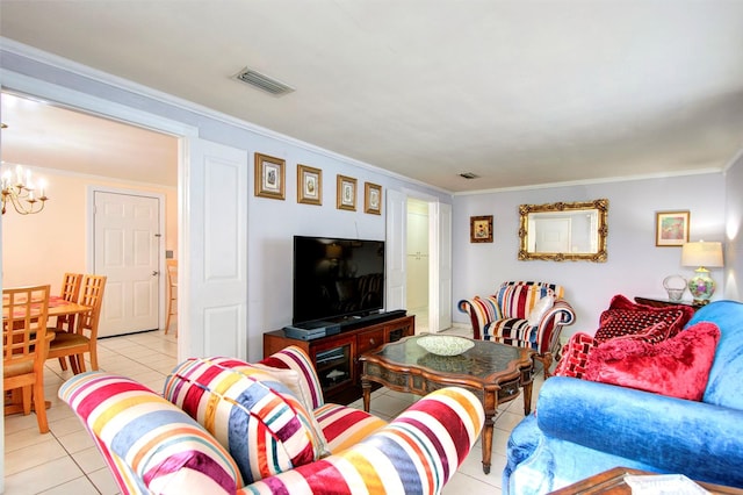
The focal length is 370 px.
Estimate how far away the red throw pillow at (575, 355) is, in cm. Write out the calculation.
Endpoints: (585, 333), (564, 376)
Real size ~ 21.6 cm
Apparent size = sqrt((585 - 564)**2 + (376 - 333)**2) = 48 px
Distance from the camera = focal length * real size / apparent size = 370 * 21.6 / 48 = 166.5 cm
